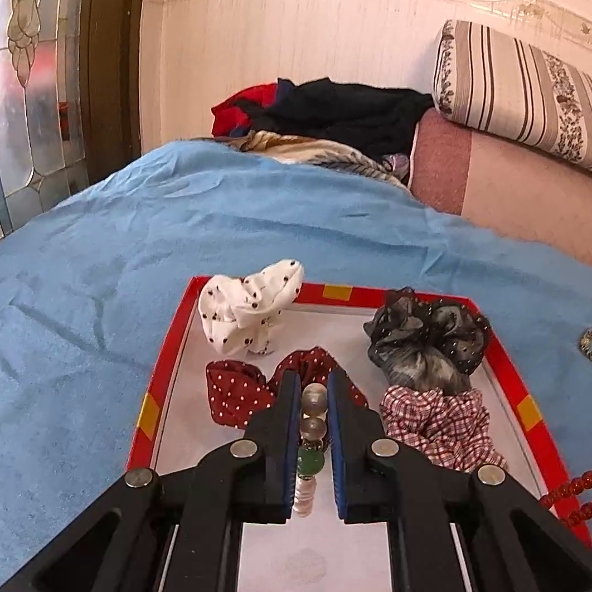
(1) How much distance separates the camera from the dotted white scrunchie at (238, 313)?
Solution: 8.1 inches
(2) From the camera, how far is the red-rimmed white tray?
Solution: 5.2 inches
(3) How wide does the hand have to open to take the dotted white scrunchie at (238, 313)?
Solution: 2.5 inches
